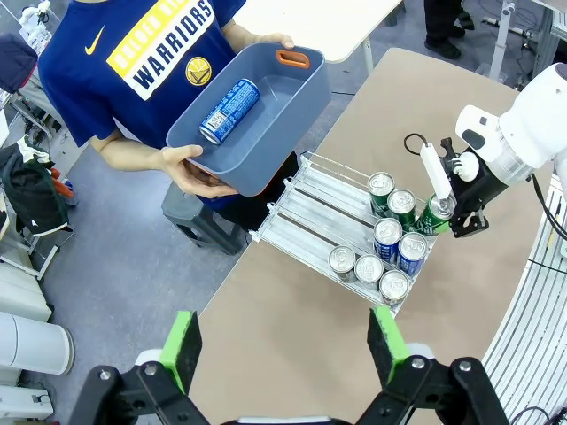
The dispenser at (x=310, y=199) is at a depth of 769 millimetres.
Ranking pixel (x=275, y=131) and pixel (x=187, y=244) by depth, the farther comes out as pixel (x=187, y=244).
The depth of pixel (x=231, y=326) is 708 millimetres.
A string stretched from the dispenser at (x=310, y=199) to pixel (x=231, y=326) would measure 355 millimetres.
The Euclidean distance from pixel (x=392, y=220) to pixel (x=187, y=244) measures 1580 millimetres.
The estimated depth of pixel (x=392, y=220) from the camera is 552 millimetres.
The picture puts pixel (x=334, y=105) at a depth of 2058 millimetres.
